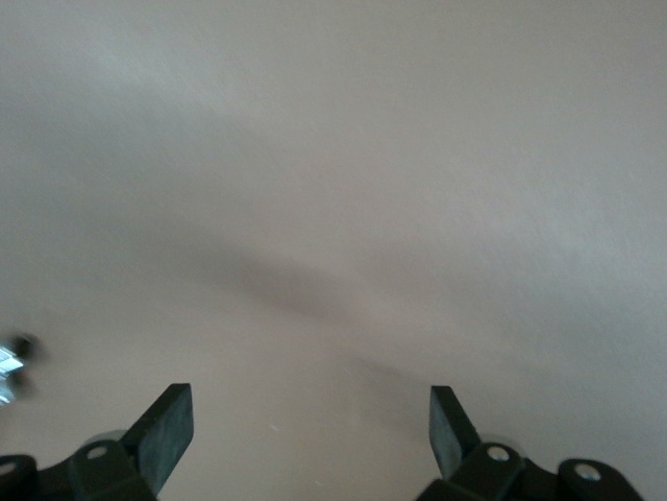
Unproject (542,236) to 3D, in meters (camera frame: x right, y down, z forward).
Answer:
(0.123, -0.011, 0.241)

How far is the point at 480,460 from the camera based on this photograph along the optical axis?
0.335ft

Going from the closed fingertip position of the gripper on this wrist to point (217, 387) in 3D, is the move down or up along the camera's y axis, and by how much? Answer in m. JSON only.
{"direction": "down", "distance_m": 0.026}

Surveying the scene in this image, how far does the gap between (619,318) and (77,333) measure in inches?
13.64

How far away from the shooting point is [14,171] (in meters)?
0.247

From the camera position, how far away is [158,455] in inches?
4.80

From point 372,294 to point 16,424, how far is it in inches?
10.30

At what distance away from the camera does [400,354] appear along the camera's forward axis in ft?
0.845

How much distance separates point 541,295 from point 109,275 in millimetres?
271

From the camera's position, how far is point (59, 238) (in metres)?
0.253

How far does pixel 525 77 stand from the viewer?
0.739ft

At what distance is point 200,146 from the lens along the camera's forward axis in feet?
0.786

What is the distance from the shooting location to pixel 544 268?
244 millimetres

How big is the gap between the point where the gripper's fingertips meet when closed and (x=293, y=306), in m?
0.097

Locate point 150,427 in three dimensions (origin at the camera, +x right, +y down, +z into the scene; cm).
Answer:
(-5.5, 5.1, 11.8)

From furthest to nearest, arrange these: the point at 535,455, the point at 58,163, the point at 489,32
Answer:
the point at 535,455 → the point at 58,163 → the point at 489,32

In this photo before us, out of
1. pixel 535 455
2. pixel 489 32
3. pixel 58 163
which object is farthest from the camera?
pixel 535 455

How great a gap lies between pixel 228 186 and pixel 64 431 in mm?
207

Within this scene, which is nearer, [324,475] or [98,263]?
[98,263]

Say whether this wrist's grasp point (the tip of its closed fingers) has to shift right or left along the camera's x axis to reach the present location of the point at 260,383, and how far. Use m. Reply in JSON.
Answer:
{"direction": "left", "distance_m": 0.040}

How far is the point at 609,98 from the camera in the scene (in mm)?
226

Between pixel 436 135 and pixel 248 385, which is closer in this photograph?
pixel 436 135

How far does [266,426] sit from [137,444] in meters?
0.168

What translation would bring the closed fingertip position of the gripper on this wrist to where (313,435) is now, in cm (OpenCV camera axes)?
(-0.6, 5.9, 10.6)

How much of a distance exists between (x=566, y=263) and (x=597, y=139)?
2.89 inches

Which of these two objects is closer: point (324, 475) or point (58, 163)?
point (58, 163)

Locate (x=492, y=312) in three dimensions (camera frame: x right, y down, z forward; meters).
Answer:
(0.097, 0.036, 0.251)
